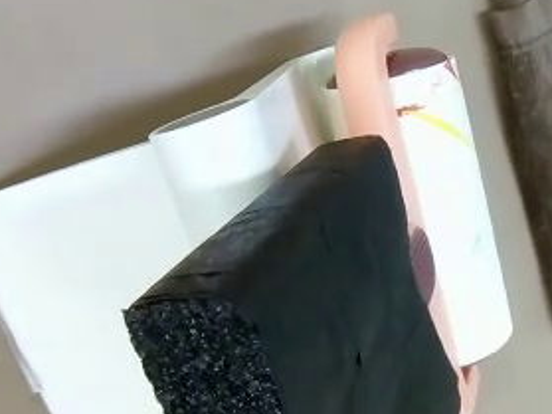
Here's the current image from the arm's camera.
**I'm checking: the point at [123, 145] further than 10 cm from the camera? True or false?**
True

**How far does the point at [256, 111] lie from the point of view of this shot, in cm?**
~15.8 cm

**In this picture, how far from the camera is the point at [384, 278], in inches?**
~5.9 in

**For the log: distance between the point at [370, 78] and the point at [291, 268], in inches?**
~3.9 in

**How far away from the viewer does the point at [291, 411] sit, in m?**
~0.101 m

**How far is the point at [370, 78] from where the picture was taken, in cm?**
~19.6 cm

